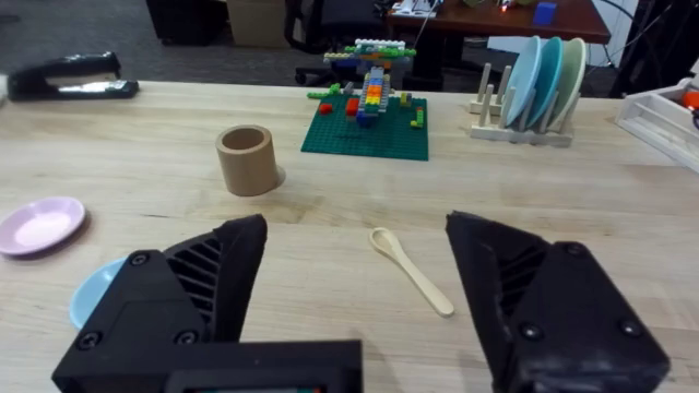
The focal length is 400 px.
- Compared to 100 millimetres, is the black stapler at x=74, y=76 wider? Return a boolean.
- False
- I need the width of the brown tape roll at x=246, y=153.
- Approximately 55 millimetres
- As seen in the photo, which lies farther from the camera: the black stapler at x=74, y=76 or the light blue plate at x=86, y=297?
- The black stapler
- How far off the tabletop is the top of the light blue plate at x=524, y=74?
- Approximately 114 millimetres
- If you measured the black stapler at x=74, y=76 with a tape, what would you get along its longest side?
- Approximately 163 millimetres
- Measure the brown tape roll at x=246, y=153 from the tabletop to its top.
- Approximately 58 millimetres
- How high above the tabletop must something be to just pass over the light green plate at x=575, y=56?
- Approximately 121 millimetres
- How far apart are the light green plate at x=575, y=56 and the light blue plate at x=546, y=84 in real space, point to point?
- Approximately 50 millimetres
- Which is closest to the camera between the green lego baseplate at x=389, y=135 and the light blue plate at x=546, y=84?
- The light blue plate
